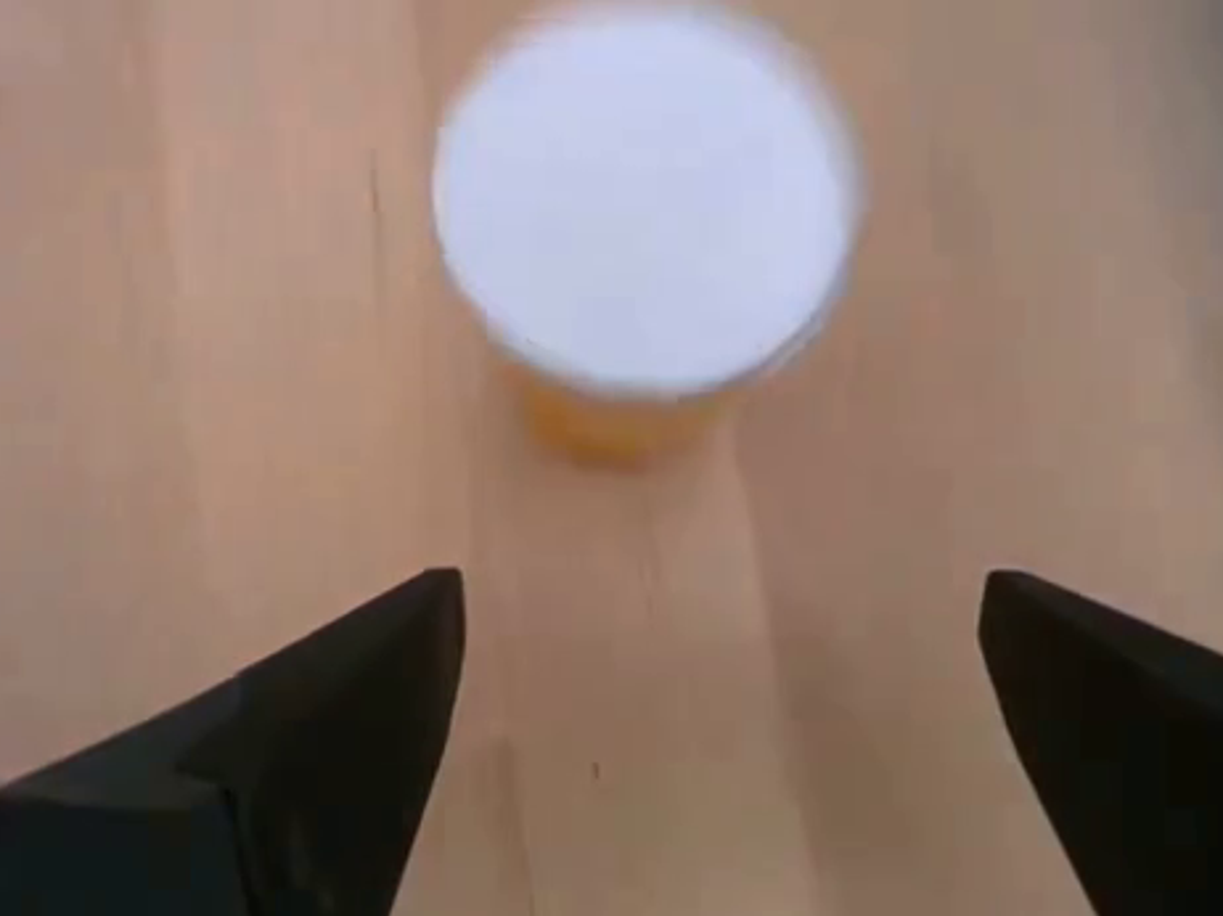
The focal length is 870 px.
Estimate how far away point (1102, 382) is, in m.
0.167
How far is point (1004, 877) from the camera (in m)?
0.149
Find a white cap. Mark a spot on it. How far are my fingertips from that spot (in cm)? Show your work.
Where the fingertips would meet: pixel (740, 625), depth ≈ 10.9 cm
White cap: pixel (647, 162), depth ≈ 9.4 cm
Ahead = object depth - fingertip depth = 9.4 - 10.9 = -1.5 cm
Right of the fingertips ≈ -1.2 cm
Down from the fingertips ≈ -5.3 cm
Distance = √(ahead² + right² + down²) = √((-1.5)² + (-1.2)² + (-5.3)²) = 5.6 cm
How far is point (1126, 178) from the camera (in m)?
0.176
